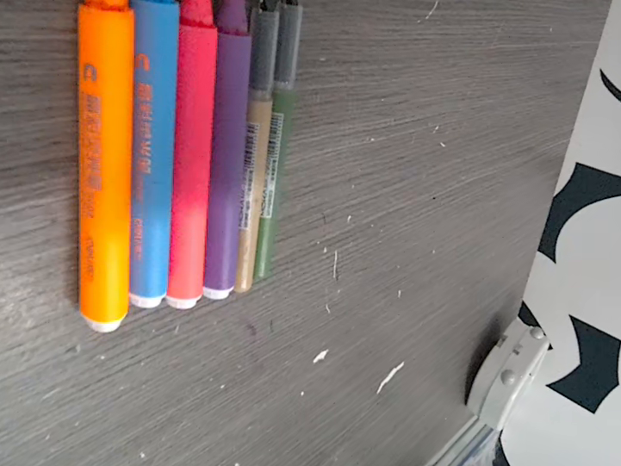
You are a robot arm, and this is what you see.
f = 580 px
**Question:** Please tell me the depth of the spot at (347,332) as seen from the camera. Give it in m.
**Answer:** ~0.360 meters

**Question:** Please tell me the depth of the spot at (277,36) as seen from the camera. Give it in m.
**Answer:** ~0.212 meters

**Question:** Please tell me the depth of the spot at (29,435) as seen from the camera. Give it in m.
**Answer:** ~0.203 meters

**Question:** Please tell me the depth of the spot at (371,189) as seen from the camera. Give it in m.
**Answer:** ~0.322 meters

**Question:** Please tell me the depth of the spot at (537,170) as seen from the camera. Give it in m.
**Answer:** ~0.539 meters

